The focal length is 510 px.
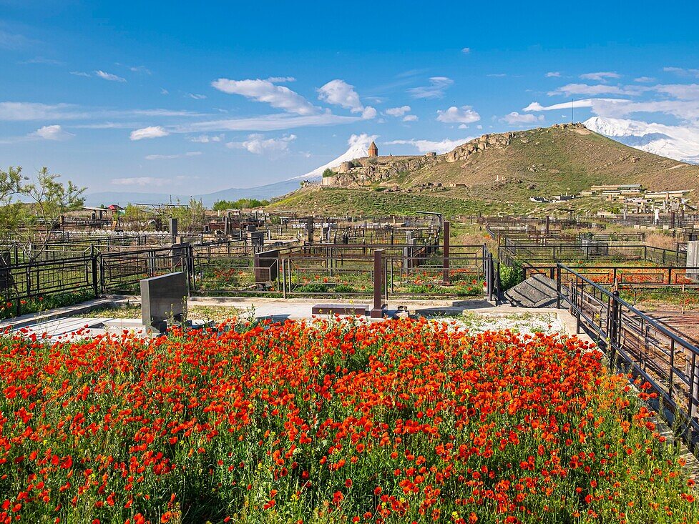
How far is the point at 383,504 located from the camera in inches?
120

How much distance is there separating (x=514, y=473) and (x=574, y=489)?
441 millimetres

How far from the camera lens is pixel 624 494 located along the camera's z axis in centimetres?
356

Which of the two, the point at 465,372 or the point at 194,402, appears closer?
the point at 194,402

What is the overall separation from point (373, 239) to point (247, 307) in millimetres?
16870

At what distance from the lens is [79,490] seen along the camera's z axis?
3146 millimetres

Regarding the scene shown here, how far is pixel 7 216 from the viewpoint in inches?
807

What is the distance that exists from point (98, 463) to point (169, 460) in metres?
0.50

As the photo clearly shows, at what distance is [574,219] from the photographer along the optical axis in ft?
154

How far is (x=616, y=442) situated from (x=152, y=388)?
13.9 ft

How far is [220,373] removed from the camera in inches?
211

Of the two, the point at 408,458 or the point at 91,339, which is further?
the point at 91,339

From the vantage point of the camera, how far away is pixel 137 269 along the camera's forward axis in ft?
61.7

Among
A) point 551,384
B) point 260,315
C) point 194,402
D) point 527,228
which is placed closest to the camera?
point 194,402

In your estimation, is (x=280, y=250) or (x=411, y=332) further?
(x=280, y=250)

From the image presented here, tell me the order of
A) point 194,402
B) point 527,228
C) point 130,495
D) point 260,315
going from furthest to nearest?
point 527,228 > point 260,315 > point 194,402 > point 130,495

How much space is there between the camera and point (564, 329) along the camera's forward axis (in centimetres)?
932

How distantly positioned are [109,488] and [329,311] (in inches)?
304

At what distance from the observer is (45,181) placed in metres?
22.2

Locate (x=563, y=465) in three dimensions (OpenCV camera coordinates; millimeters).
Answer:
(1754, 1673, 4165)

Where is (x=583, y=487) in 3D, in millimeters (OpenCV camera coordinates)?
(1820, 1754, 3952)

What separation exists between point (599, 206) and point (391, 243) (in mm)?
54621

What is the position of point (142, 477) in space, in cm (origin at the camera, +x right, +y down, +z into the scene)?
(-132, 137, 321)
